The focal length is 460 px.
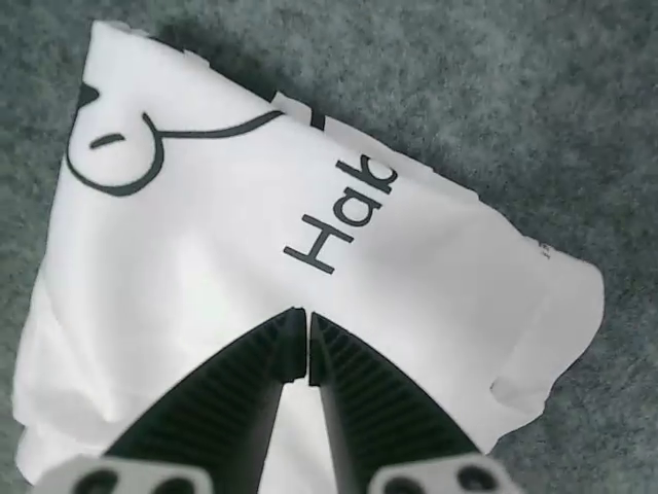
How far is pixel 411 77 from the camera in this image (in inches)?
6.19

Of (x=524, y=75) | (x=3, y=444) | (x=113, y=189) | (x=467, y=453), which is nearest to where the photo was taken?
(x=467, y=453)

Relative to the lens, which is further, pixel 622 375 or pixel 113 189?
pixel 622 375

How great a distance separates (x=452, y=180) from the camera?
168 mm

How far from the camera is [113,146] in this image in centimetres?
13.7

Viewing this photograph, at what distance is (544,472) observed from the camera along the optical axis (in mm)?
207

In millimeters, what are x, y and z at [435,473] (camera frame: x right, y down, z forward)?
(16, 36, 75)

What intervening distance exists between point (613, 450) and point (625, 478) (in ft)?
0.061

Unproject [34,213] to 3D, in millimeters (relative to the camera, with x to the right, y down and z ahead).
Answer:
(-105, -12, 161)

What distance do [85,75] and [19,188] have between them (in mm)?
52

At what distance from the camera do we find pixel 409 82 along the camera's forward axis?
0.517 feet

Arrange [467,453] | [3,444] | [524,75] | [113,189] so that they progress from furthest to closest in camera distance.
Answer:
1. [3,444]
2. [524,75]
3. [113,189]
4. [467,453]

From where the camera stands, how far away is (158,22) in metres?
0.147

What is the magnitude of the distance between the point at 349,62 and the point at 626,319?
148mm

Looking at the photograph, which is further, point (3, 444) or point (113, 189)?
point (3, 444)

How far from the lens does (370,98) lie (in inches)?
6.23

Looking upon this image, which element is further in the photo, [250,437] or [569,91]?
[569,91]

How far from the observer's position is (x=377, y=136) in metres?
0.162

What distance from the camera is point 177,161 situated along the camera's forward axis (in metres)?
0.137

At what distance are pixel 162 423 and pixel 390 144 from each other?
115 millimetres

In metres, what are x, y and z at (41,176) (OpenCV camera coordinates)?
(-0.101, -0.024, 0.158)

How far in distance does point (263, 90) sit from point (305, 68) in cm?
1.6

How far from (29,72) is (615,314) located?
9.02 inches
